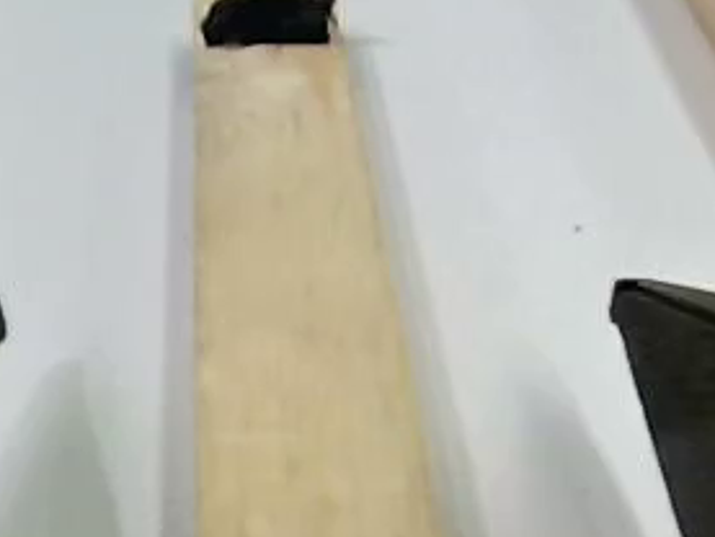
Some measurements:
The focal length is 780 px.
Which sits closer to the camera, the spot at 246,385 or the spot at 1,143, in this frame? the spot at 246,385
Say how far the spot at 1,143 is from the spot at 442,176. approx. 8.2 cm
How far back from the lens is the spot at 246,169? approx. 12.1 cm
